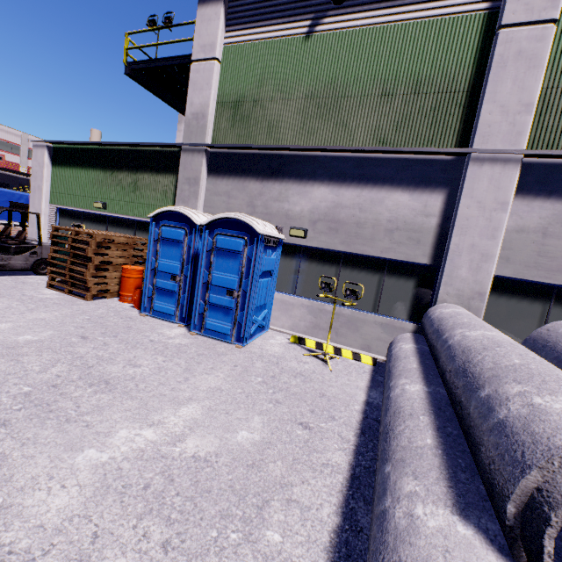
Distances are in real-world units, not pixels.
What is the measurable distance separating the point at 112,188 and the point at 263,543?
1175cm

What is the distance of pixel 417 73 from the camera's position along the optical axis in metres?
6.60

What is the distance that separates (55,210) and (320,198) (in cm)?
1144

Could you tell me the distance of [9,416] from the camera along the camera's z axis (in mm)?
3232

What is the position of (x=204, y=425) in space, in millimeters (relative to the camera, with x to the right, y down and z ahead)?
(-990, 1860, 3619)

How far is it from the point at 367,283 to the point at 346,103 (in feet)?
15.3

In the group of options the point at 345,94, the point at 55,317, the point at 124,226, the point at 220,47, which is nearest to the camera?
the point at 55,317

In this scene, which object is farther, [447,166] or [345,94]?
[345,94]

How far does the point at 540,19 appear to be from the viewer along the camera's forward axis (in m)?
5.57

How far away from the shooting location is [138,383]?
14.2ft

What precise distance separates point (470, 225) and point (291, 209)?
4309mm

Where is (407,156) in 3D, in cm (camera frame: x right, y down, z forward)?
(304, -300, 678)

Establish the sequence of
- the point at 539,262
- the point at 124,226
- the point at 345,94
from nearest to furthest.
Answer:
1. the point at 539,262
2. the point at 345,94
3. the point at 124,226

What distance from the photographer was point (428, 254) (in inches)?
264

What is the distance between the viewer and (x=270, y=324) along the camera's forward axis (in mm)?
8383

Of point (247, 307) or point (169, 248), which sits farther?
point (169, 248)

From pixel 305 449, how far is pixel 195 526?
1.52 m

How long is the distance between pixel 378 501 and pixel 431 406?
1328 mm

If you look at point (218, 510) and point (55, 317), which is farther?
point (55, 317)

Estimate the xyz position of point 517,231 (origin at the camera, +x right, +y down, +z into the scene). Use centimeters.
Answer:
(510, -107, 605)

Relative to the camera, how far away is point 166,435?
3.33 m

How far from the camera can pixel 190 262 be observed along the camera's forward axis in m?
7.03

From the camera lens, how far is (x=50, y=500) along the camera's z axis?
7.79 ft
